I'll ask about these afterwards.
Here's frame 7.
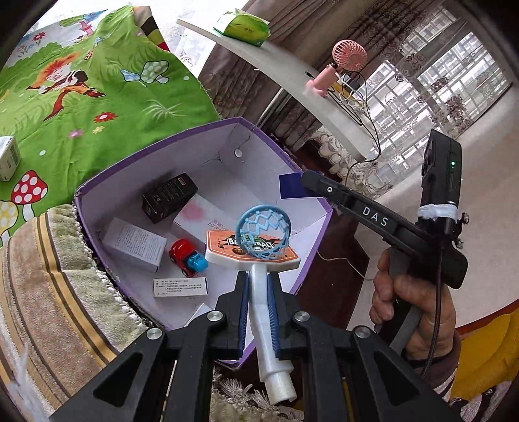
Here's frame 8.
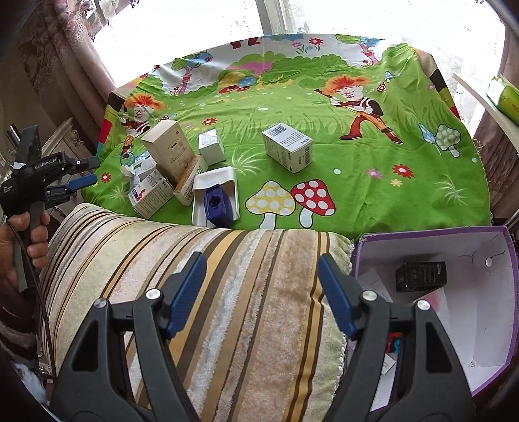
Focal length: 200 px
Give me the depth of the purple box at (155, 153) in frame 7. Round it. 22 cm
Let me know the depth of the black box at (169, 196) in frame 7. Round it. 27 cm
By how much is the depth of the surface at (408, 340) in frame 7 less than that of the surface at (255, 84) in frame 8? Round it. 38 cm
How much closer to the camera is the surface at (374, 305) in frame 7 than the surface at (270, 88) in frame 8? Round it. 32 cm
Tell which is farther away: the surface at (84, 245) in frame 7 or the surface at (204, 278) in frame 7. The surface at (204, 278) in frame 7
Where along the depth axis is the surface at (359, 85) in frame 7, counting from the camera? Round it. 63 cm
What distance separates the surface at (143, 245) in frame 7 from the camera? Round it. 23 cm
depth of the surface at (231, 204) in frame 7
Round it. 38 cm
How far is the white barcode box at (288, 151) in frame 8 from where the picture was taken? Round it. 25 cm
